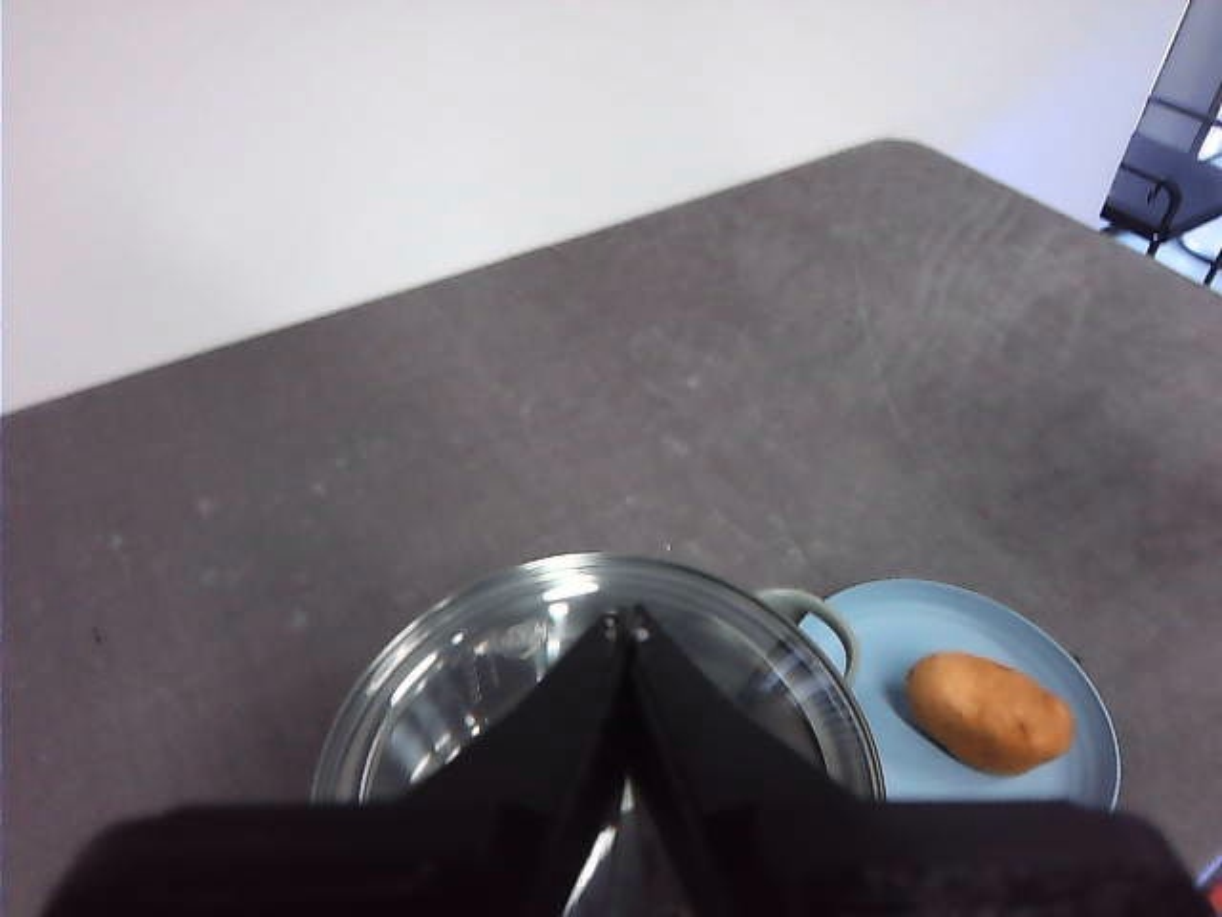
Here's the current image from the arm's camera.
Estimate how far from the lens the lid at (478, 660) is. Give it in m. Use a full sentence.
The distance from the camera to the lid at (478, 660) is 0.450 m.
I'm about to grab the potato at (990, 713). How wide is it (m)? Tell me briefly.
Width-wise, the potato at (990, 713) comes in at 0.064 m.
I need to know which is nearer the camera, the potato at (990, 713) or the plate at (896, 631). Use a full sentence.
Looking at the potato at (990, 713) and the plate at (896, 631), what sits nearer the lens is the potato.
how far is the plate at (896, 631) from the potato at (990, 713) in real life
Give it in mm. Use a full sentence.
In the real scene, the potato at (990, 713) and the plate at (896, 631) are separated by 105 mm, point to point.
